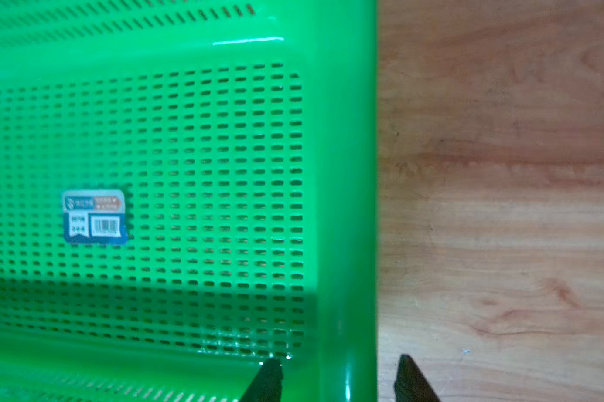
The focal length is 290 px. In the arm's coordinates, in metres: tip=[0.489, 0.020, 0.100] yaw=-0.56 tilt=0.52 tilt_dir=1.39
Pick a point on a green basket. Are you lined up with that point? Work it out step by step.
Green basket: pixel (169, 77)
Going straight down, the gripper lands at: (341, 374)
Error right in the image ≈ -0.130 m
Error up in the image ≈ 0.130 m
Image right, in the arm's axes = (cos(yaw), sin(yaw)) = (cos(-0.56), sin(-0.56)) = (0.847, -0.531)
Image up, in the arm's axes = (-sin(yaw), cos(yaw)) = (0.531, 0.847)
Move = error right * image right + error up * image up = -0.130 * (0.847, -0.531) + 0.130 * (0.531, 0.847) = (-0.041, 0.179) m
New position = tip + move = (0.489, 0.020) + (-0.041, 0.179) = (0.448, 0.199) m
Distance to move = sqrt((-0.041)^2 + 0.179^2) = 0.184 m
Lined up (within 0.02 m)? 0.184 >= 0.02, so no
